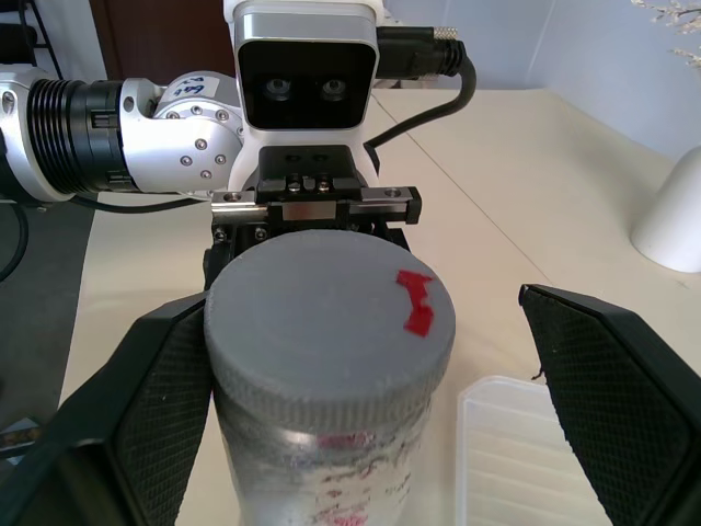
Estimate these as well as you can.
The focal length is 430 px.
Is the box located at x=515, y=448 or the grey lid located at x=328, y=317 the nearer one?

It's the grey lid.

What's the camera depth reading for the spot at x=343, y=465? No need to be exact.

8 cm.

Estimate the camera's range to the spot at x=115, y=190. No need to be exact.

Approximately 24 cm.

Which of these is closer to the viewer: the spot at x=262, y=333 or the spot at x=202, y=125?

That would be the spot at x=262, y=333.

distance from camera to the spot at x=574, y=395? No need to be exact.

Roughly 8 cm.

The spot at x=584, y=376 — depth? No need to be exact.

About 8 cm.

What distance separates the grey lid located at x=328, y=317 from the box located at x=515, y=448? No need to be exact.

Just about 25 cm.

